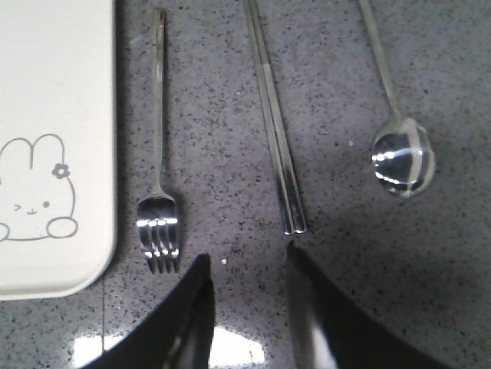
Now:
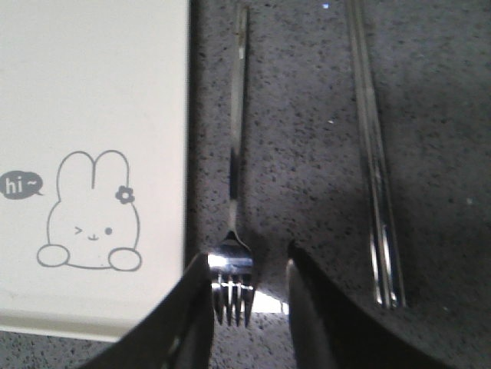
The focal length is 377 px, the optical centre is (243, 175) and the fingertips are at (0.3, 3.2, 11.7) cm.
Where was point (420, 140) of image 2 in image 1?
[309, 101]
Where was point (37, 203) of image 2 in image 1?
out of view
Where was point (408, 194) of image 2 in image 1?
[303, 144]
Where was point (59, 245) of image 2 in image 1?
[0, 223]
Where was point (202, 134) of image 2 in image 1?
[130, 113]
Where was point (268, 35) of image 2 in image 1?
[182, 30]
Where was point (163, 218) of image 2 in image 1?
[96, 187]
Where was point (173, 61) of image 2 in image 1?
[102, 56]
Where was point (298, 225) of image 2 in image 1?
[216, 179]
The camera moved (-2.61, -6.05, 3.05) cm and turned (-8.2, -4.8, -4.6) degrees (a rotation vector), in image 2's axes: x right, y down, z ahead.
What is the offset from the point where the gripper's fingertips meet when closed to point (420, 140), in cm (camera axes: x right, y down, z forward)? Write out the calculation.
Same point in image 1: (309, 101)
Lens distortion: small
Corrected for the turn = (309, 101) rotated by (8.2, 4.8, 4.6) degrees = (354, 48)
Disparity in y = 48 - 140 = -92 px
Pixels from centre = 48 - 175 = -127 px
Depth = (focal length · move down - pixels from centre · move ahead) / disparity = (377 · (-6.05) - (-127) · 3.05) / (-92) = (-2280.85 - (-387.35)) / (-92) = -1893.5 / (-92) = 20.6 cm
Right of the camera = (x - centre x) · depth / focal length = (420 - 243) · 20.6 / 377 = 9.7 cm
Down from the camera = (y - centre y) · depth / focal length = (140 - 175) · 20.6 / 377 = -1.9 cm
Offset = (right, down, depth) - fingertips = (9.7, -1.9, 20.6) - (0.3, 3.2, 11.7) = (9.4, -5.1, 8.9) cm
Is that point where the fingertips would close? no
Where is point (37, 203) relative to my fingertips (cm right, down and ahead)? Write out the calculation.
Same point in image 1: out of view, so can't triangulate
Depth by eye ≈ 23.7 cm
Right of the camera ≈ -12.8 cm
Down from the camera ≈ 1.7 cm
Offset = (right, down, depth) - fingertips = (-12.8, 1.7, 23.7) - (0.3, 3.2, 11.7) = (-13.1, -1.5, 12.0) cm
Is that point where the fingertips would close? no
